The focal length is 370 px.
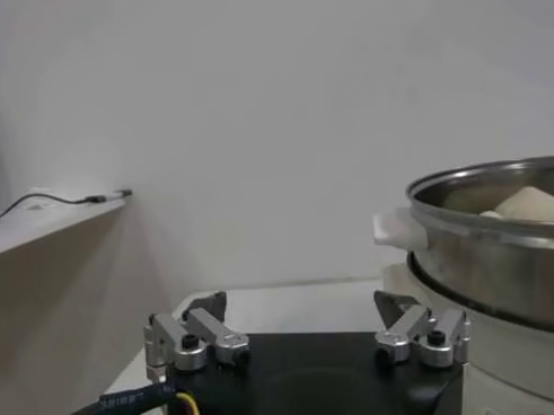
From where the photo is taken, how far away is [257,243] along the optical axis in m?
0.715

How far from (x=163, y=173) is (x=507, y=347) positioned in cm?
61.7

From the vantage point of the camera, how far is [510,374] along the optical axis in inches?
10.39

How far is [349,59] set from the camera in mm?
619

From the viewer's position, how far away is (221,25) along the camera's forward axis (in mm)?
641

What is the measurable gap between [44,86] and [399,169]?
2.254 ft

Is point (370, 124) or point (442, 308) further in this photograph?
point (370, 124)

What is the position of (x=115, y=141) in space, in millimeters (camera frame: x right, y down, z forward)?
(-310, -127, 715)

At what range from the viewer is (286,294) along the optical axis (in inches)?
26.71

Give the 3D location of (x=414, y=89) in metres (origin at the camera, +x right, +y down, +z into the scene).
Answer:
(0.229, -0.196, 0.612)

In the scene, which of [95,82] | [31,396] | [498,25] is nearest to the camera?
[498,25]

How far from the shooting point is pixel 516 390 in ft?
0.862

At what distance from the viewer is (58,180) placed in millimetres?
752

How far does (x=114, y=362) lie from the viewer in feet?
2.701

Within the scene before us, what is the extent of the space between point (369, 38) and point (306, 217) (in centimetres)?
32.1

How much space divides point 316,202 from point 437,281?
0.383 m

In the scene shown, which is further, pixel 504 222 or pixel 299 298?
pixel 299 298

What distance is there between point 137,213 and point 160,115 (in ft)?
0.653

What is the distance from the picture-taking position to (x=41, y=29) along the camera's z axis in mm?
694

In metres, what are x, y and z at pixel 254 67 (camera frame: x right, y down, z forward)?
(-0.039, -0.244, 0.647)

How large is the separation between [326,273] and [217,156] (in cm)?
30.2

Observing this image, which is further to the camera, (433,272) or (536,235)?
(433,272)

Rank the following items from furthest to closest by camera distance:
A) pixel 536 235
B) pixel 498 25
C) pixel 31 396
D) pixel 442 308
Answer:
pixel 31 396
pixel 498 25
pixel 442 308
pixel 536 235
